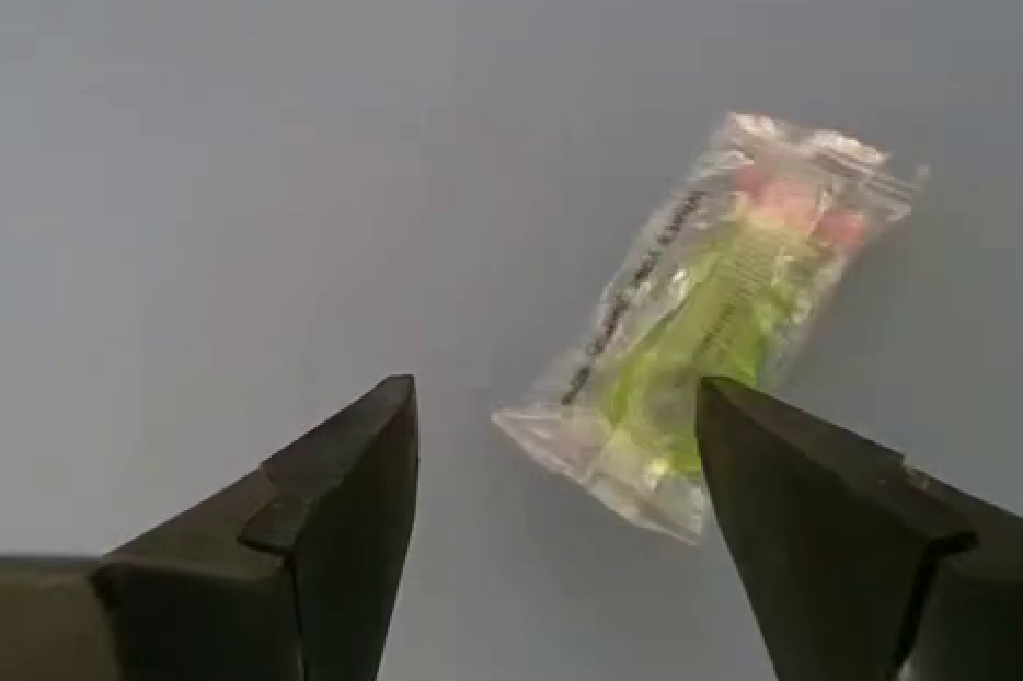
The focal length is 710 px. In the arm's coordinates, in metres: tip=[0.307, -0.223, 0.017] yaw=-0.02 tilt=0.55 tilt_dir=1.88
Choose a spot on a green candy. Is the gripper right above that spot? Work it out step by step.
Green candy: pixel (699, 318)
Going straight down, the gripper lands at: (574, 422)
Gap right in the image ≈ 0.023 m
Gap up in the image ≈ 0.018 m
Image right, in the arm's axes = (cos(yaw), sin(yaw)) = (cos(-0.02), sin(-0.02)) = (1.000, -0.020)
Image up, in the arm's axes = (-sin(yaw), cos(yaw)) = (0.020, 1.000)
Move = gap right × image right + gap up × image up = 0.023 × (1.000, -0.020) + 0.018 × (0.020, 1.000) = (0.023, 0.018) m
New position = tip + move = (0.307, -0.223) + (0.023, 0.018) = (0.330, -0.205) m
Distance to move = √(0.023² + 0.018²) = 0.029 m
Lined up (within 0.02 m)? 0.029 ≥ 0.02, so no
